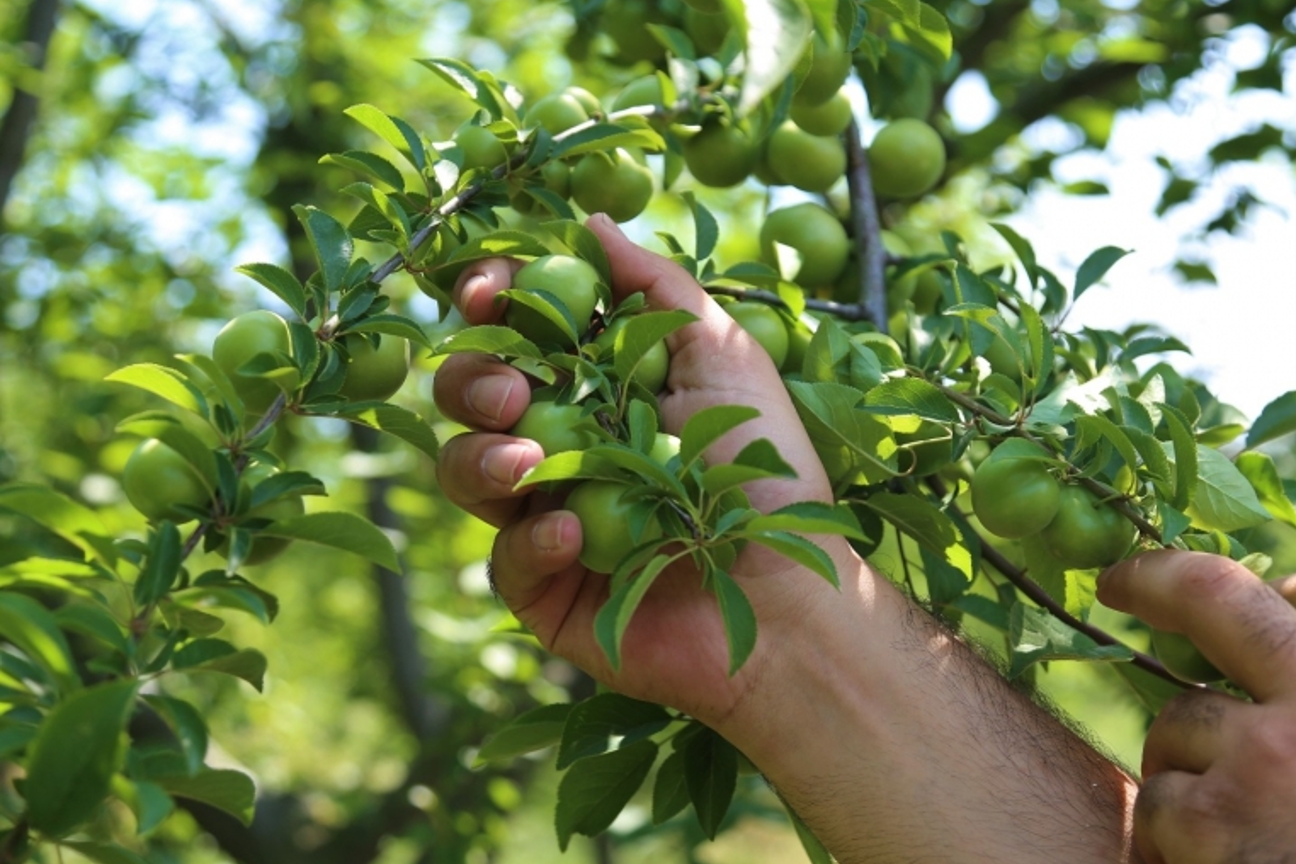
How much distance lies between the unripe green plum at (247, 349) and the point at (849, 665), point to point?
Answer: Looks like 231 mm.
Looking at this photo, what's the depth of the point at (1281, 720)?
Answer: Approximately 561 mm.
What's the camera depth reading for the point at (849, 665)?
Answer: 623 mm.
Could you estimate how far the unripe green plum at (247, 349) is from the camera?
Answer: The camera is 563 mm from the unripe green plum at (247, 349).
